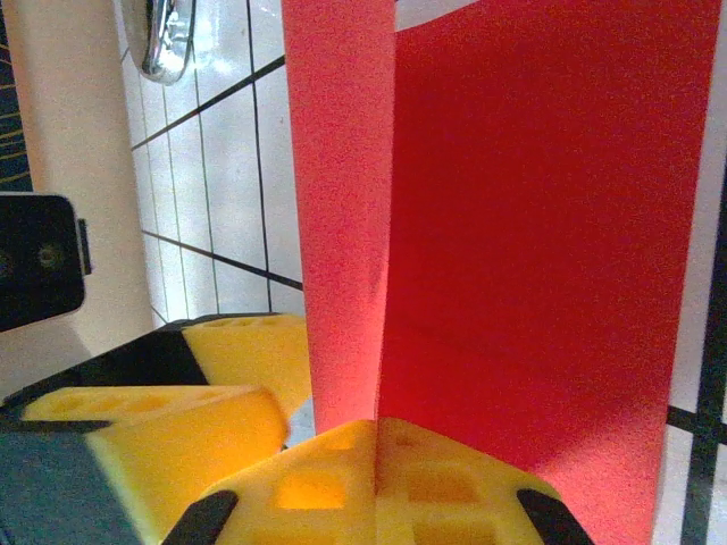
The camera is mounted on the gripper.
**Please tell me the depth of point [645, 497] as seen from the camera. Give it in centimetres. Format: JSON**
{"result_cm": 9.1}

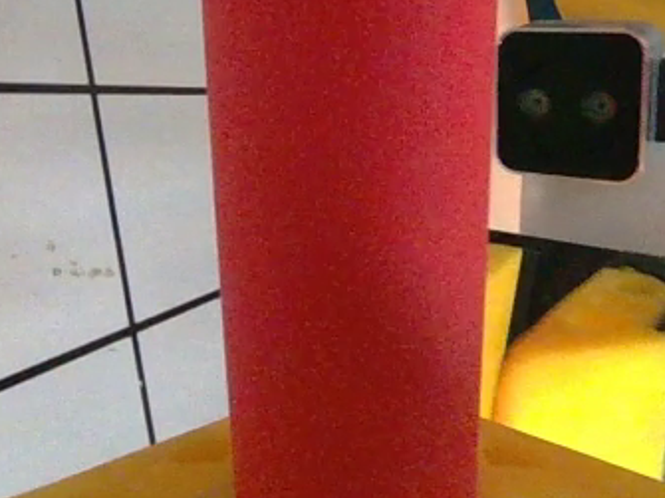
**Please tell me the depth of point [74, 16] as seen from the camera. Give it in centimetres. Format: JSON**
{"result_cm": 31.1}

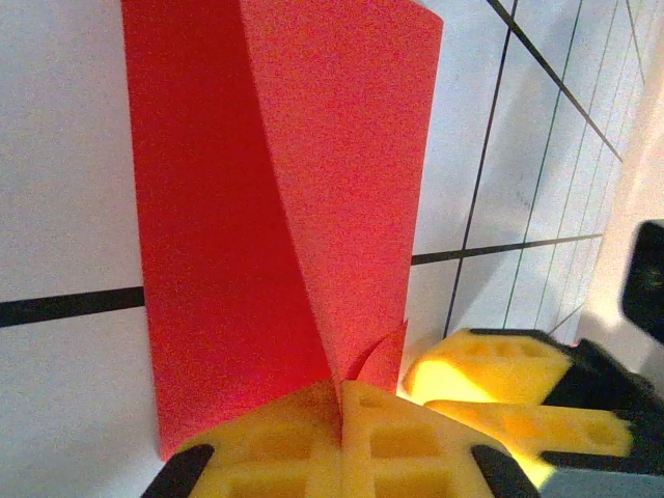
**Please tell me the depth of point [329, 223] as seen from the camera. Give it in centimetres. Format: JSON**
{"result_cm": 10.9}

